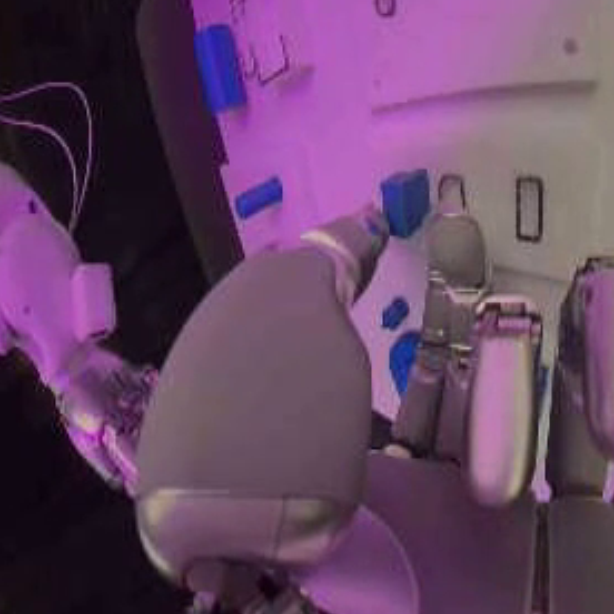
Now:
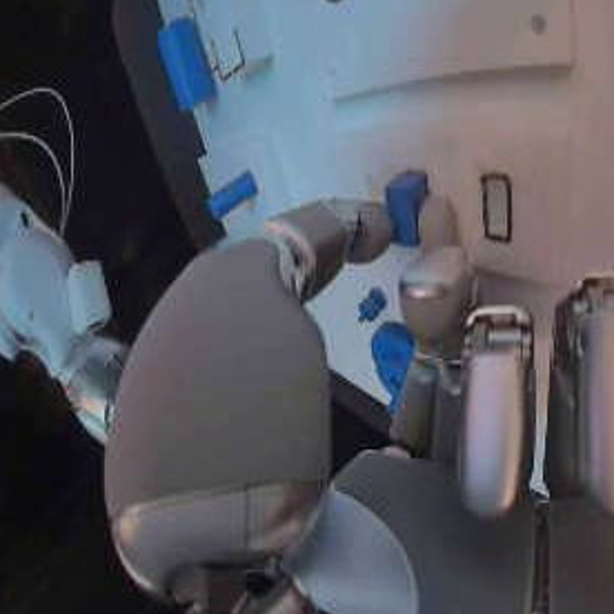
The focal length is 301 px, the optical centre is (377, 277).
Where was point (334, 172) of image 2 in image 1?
[368, 178]
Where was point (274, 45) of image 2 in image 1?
[317, 55]
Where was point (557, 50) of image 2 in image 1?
[585, 68]
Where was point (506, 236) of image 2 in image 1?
[535, 236]
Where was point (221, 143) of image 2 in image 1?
[249, 147]
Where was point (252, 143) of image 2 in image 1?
[283, 148]
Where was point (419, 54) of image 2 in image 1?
[463, 69]
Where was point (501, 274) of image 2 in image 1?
[528, 275]
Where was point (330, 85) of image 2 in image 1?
[373, 93]
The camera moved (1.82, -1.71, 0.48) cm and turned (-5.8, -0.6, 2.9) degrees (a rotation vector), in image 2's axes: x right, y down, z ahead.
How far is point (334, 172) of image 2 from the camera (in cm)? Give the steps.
Same point in image 1: (368, 178)
Lens distortion: too large to triangulate
Estimated depth ≈ 16.8 cm
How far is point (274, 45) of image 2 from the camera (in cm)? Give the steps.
Same point in image 1: (317, 55)
Lens distortion: too large to triangulate
Estimated depth ≈ 15.0 cm
